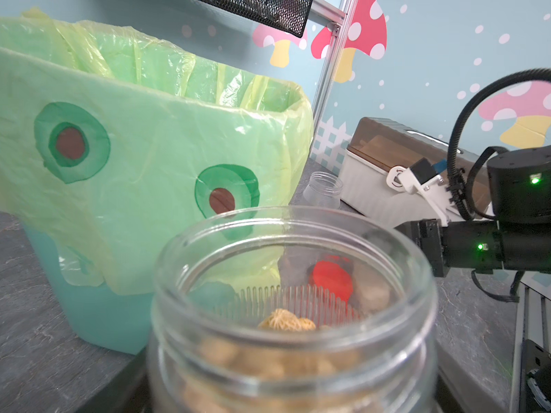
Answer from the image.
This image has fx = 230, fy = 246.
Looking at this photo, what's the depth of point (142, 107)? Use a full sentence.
In this image, the depth of point (142, 107) is roughly 10.6 centimeters.
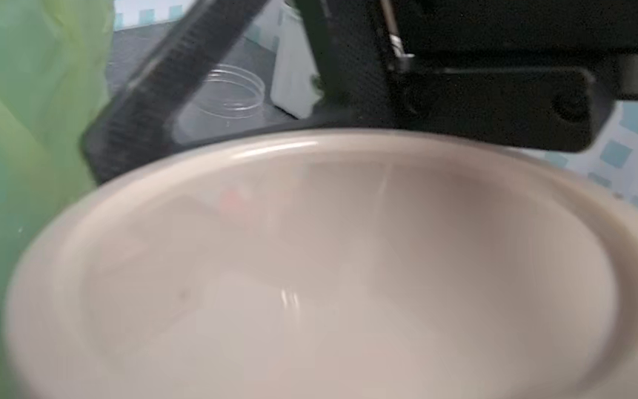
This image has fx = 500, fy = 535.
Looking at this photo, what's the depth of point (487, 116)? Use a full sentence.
In this image, the depth of point (487, 116) is roughly 12.0 centimeters.
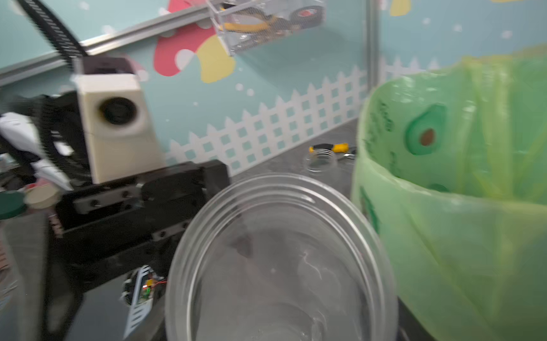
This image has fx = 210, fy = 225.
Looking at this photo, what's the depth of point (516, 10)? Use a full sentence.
In this image, the depth of point (516, 10) is roughly 40.4 centimeters.
